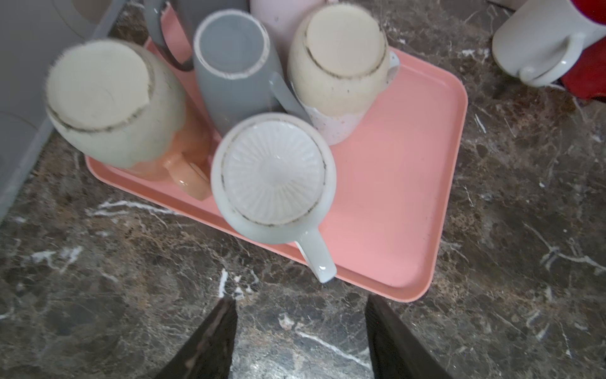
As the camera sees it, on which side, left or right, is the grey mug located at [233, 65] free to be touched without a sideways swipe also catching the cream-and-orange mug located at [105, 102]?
right
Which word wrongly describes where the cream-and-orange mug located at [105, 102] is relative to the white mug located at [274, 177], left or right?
right
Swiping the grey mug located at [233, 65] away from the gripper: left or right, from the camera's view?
left
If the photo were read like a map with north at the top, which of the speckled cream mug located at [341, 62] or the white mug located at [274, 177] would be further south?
the white mug
